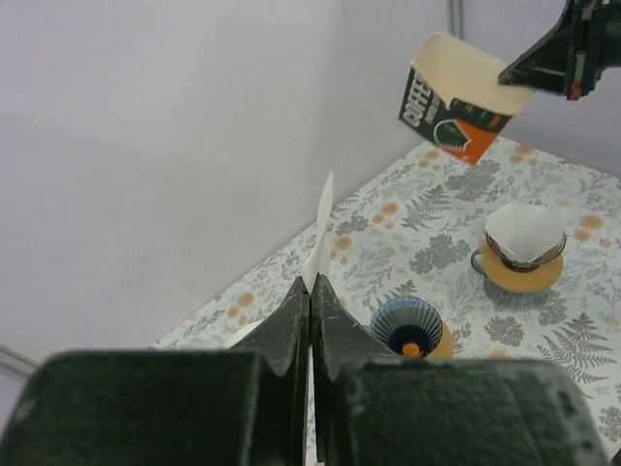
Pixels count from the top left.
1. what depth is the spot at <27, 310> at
Its depth is about 26.4 inches.
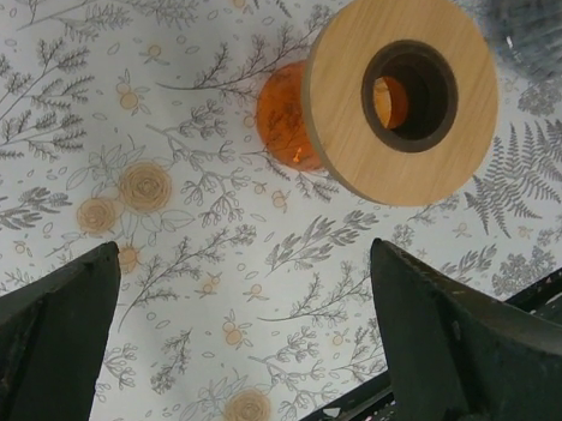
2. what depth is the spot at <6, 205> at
Its depth is about 12.4 inches.
